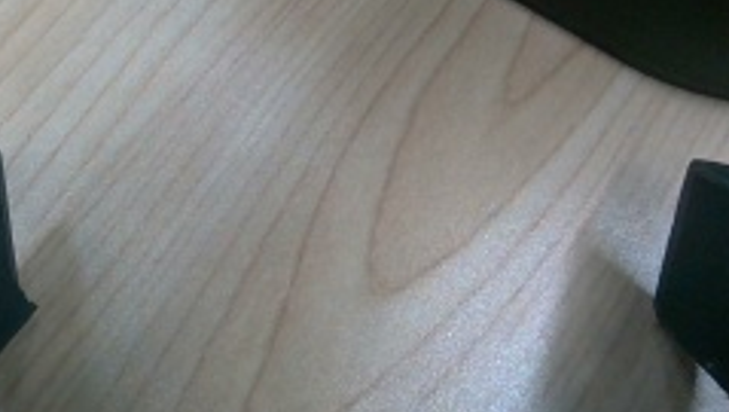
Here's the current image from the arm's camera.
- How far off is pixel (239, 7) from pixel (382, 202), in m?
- around 0.043 m
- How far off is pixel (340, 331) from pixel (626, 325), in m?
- around 0.042 m
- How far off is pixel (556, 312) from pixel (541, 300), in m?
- around 0.003 m
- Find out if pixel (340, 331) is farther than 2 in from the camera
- yes
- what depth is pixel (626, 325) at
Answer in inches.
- around 4.0 in
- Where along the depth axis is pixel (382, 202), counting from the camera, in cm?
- around 10.4 cm
